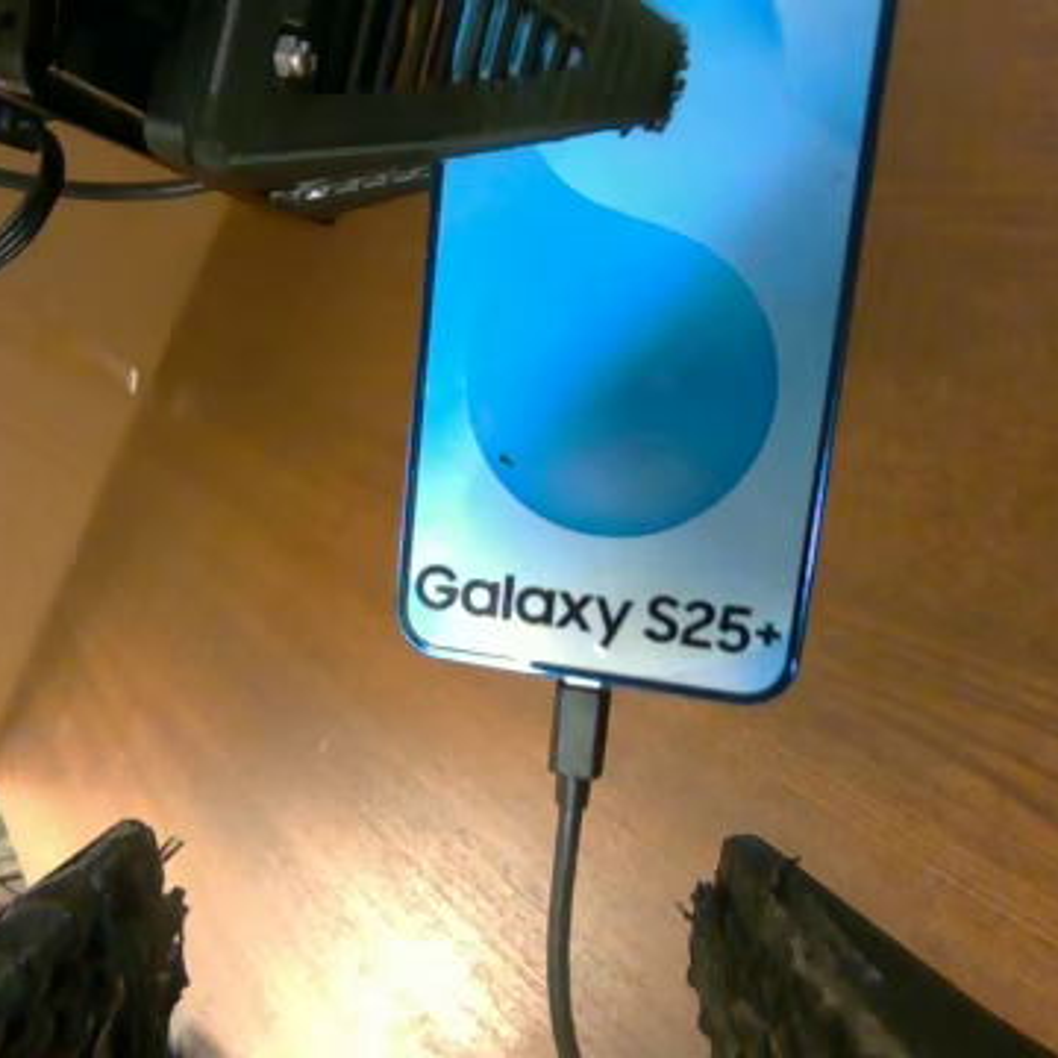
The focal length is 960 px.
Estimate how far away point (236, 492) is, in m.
0.66
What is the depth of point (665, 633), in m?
0.17
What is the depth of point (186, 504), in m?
0.72
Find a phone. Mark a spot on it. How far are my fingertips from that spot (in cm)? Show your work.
Where the fingertips would meet: pixel (442, 876), depth ≈ 9.5 cm
Phone: pixel (645, 254), depth ≈ 16.7 cm
Forward = object depth - fingertip depth = 16.7 - 9.5 = 7.2 cm
Right of the fingertips ≈ 3.5 cm
Down from the fingertips ≈ -8.3 cm
Total distance = sqrt(forward^2 + right^2 + down^2) = sqrt(7.2^2 + 3.5^2 + (-8.3)^2) = 11.5 cm
